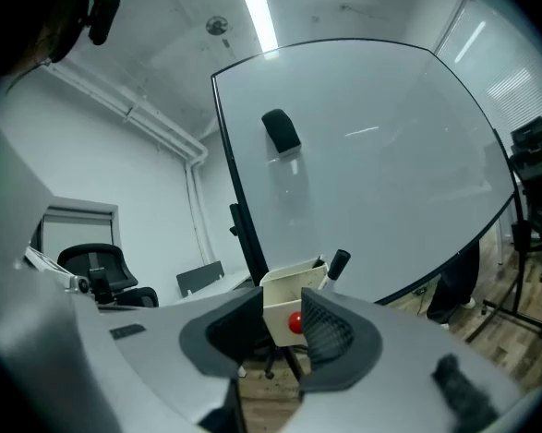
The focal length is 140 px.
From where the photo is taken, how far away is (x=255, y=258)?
29.5 cm

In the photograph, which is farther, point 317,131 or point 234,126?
point 234,126

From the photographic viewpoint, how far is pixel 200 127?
2233 millimetres

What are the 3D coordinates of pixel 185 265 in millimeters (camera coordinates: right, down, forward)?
(-1140, 636, 1641)

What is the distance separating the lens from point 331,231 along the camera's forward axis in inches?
10.42

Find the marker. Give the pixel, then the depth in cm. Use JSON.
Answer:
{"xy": [336, 262], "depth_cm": 16.3}

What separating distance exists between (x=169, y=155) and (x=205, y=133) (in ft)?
2.393

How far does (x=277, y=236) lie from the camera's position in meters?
0.290

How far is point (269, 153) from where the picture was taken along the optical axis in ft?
1.016

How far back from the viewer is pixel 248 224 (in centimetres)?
30.6

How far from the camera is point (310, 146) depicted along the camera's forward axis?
28.8 cm

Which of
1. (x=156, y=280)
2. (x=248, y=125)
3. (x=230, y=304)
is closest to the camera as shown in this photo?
(x=230, y=304)

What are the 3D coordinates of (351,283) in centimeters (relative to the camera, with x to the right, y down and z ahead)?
(16.5, 14.1, 24.5)

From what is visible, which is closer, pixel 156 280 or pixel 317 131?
pixel 317 131

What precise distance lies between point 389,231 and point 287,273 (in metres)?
0.234

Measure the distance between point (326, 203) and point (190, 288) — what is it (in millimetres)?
1726

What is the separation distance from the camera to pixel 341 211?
0.862ft

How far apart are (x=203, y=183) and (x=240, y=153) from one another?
2508 mm
